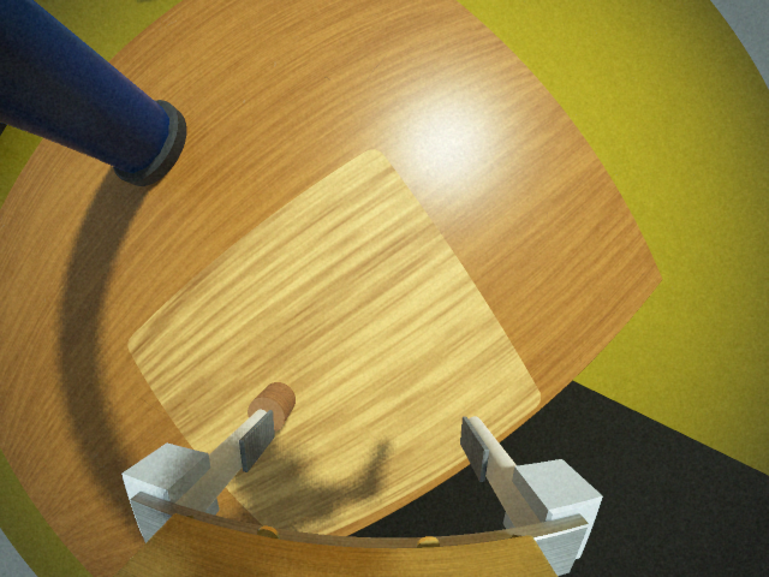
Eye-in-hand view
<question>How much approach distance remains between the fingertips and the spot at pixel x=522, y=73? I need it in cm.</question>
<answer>Close to 12.0 cm.</answer>
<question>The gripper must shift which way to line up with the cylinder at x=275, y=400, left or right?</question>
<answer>Left, judging by the image.</answer>
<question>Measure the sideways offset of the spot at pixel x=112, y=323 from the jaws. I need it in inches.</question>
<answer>Roughly 10.8 in to the left.</answer>
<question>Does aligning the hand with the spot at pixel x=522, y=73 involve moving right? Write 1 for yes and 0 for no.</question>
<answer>1</answer>
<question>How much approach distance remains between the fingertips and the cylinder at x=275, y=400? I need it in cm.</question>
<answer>8.5 cm ahead.</answer>
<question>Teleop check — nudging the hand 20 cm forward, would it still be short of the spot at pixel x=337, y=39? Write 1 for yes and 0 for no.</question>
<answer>0</answer>
